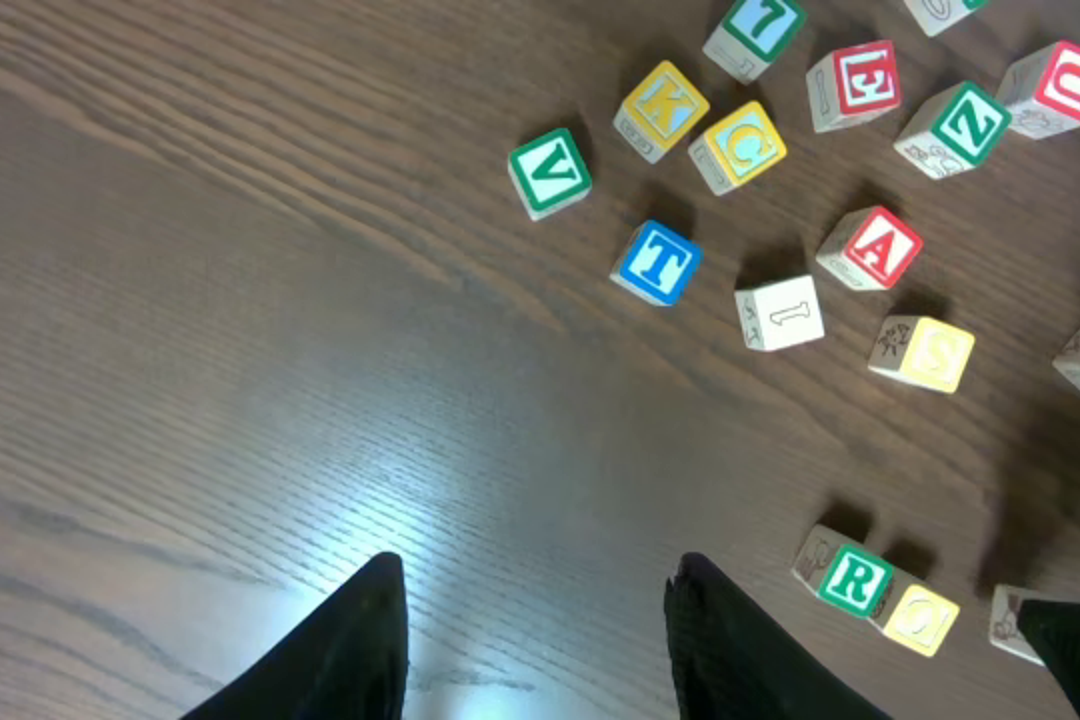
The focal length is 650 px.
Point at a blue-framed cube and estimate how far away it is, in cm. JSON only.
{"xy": [659, 261], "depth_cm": 30.0}
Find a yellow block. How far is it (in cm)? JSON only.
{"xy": [925, 613], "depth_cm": 32.0}
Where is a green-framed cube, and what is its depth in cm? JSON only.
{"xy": [553, 181], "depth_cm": 29.6}
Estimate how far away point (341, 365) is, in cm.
33.1
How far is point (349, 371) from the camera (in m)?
0.331
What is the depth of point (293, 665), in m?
0.063
